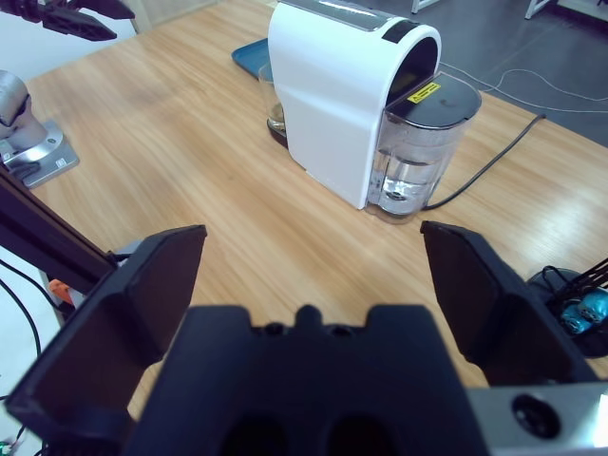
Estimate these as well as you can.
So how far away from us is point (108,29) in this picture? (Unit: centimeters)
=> Its depth is about 36.1 centimetres.
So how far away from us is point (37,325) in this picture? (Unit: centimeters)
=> Its depth is about 35.3 centimetres.
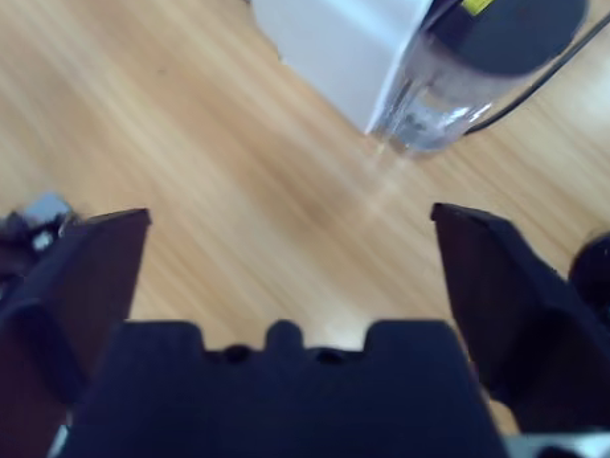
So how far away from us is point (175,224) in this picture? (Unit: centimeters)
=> Its depth is about 39.5 centimetres.
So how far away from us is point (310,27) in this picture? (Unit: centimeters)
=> Its depth is about 32.7 centimetres.
